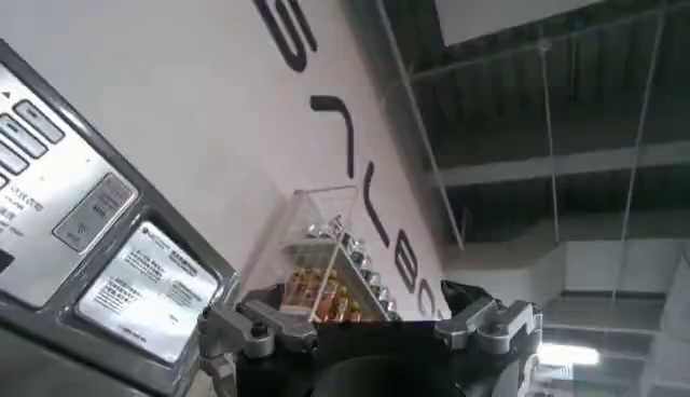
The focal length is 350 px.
estimated depth of the control panel seen at (86, 228): 2.9 inches.
spatial distance the spot at (565, 364) to the spot at (604, 97): 34.9 inches.
the spot at (471, 240) camera depth: 41.8 inches.
the spot at (565, 364) camera depth: 46.2 inches.
the spot at (569, 103) depth (from camera): 33.8 inches.
the spot at (569, 268) camera distance: 40.0 inches.
measured distance the control panel seen at (86, 228) to the spot at (471, 240): 43.4 inches.
distance the spot at (665, 96) to the spot at (569, 103): 6.8 inches.
